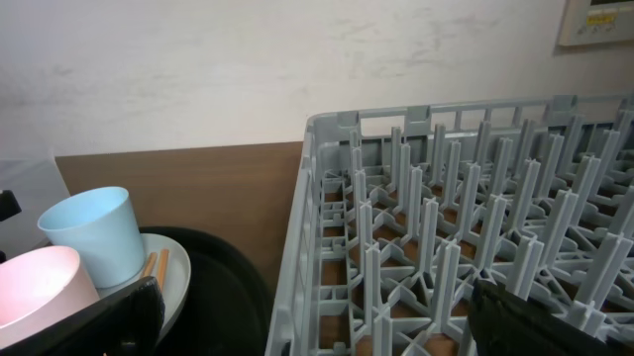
(1) What is the depth value of the point at 202,63, in cm? Just the number.
Solution: 57.6
(2) So how far is the point at 493,294 from the large grey plastic dishwasher rack near 446,248, in cm? Just the number.
Solution: 13.1
(3) In this picture, how far from the camera is the point at 66,56, in cm? Just the number.
Solution: 58.5
(4) Between the point at 275,286 and the point at 271,239, how far is it, in cm? Just the number.
Solution: 7.3
(5) Which is farther away in this picture, the large grey plastic dishwasher rack near 446,248 or the point at 271,239?
Solution: point at 271,239
(6) I want to know how far the point at 551,279 is from the camera. Use cm. Just the number.
Solution: 26.9
